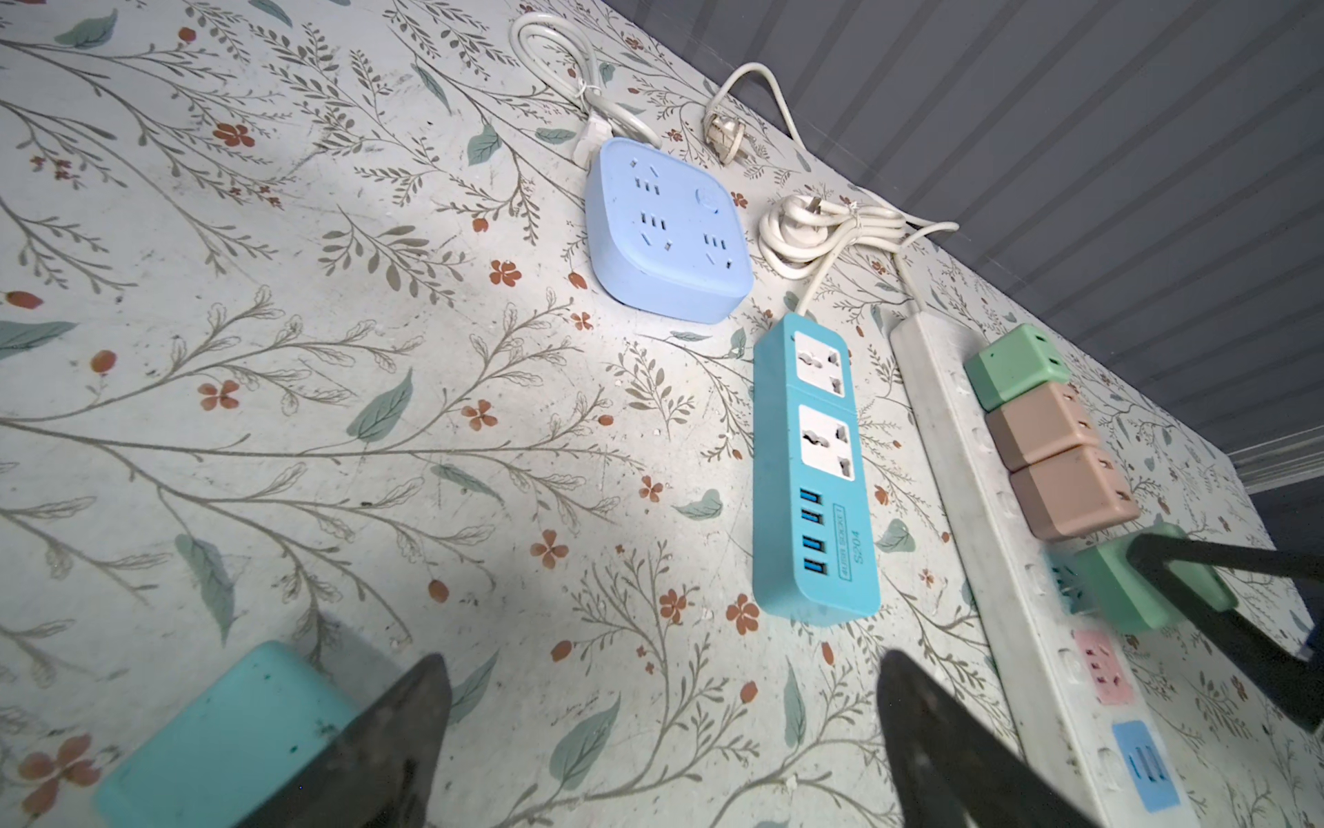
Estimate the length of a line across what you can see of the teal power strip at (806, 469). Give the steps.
Physical size ~ 5.7 cm
Endpoints: (755, 476), (861, 462)
Size in pixels = sqrt((861 - 755)**2 + (476 - 462)**2) = 107 px
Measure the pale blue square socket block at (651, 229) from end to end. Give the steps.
Physical size ~ 10.1 cm
Endpoints: (586, 209), (749, 260)
Size in pixels = sqrt((749 - 586)**2 + (260 - 209)**2) = 171 px
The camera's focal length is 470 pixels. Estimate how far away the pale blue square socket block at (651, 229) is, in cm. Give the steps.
Depth = focal length * physical size / size in pixels = 470 * 10.1 / 171 = 27.8 cm
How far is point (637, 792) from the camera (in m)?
0.17
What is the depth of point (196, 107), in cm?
21.1
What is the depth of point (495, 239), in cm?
25.0
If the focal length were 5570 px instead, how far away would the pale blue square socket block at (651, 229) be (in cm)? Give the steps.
Depth = focal length * physical size / size in pixels = 5570 * 10.1 / 171 = 329.0 cm
